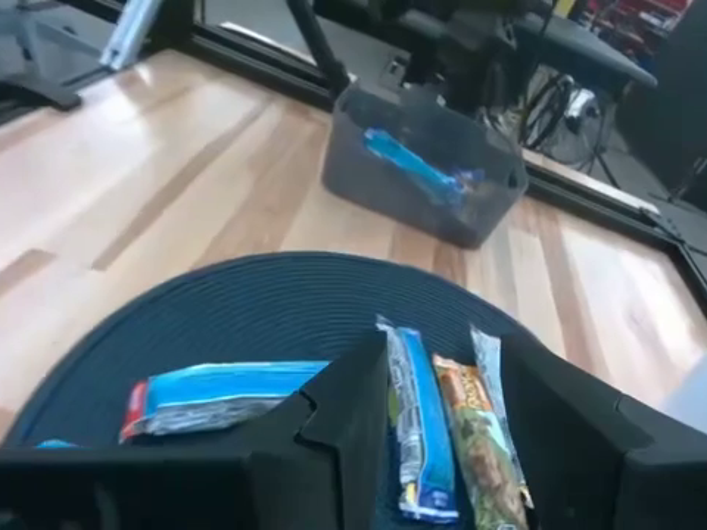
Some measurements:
Question: distance from camera to point (628, 75)? Answer in cm. No need to be exact.
Answer: Approx. 99 cm.

Question: Compared with point (376, 111), is point (610, 464) closer to the camera?
Answer: Yes.

Question: Which is further off, point (420, 429) or point (128, 112)?
Answer: Point (128, 112).

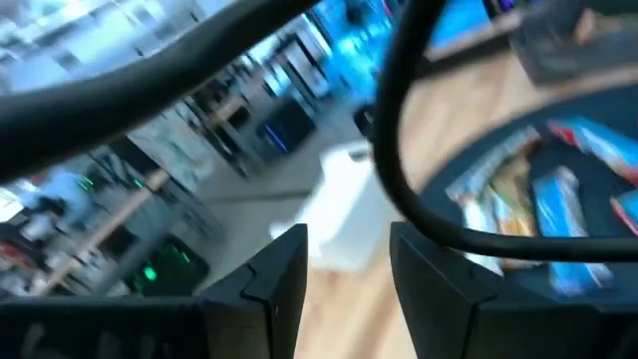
Question: distance from camera to point (32, 31)? Answer in cm. No need to be exact.
Answer: Approx. 345 cm.

Question: Compared with point (134, 264), is point (438, 274) closer to the camera?
Answer: Yes.

Question: Which is further off, point (322, 83) or point (73, 290)?
Answer: Point (322, 83).

